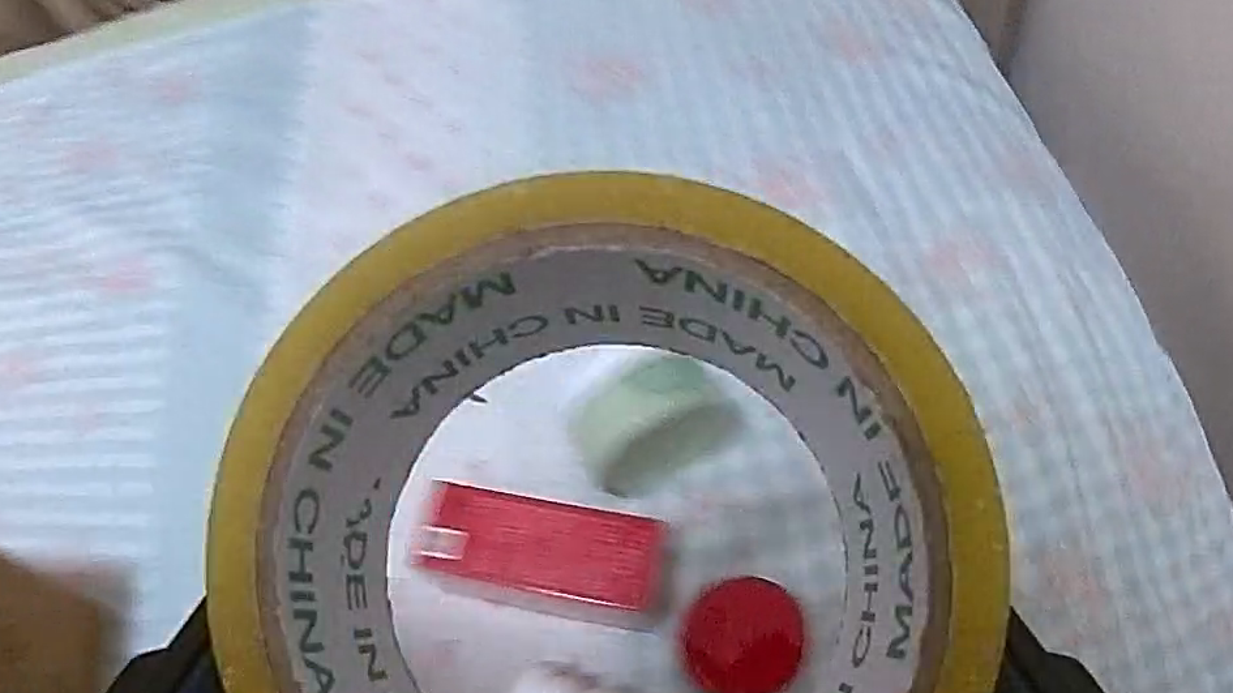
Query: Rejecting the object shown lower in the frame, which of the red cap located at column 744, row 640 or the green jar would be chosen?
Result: The green jar.
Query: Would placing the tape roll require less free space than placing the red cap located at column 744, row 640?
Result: No.
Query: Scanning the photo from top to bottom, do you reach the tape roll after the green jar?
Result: Yes.
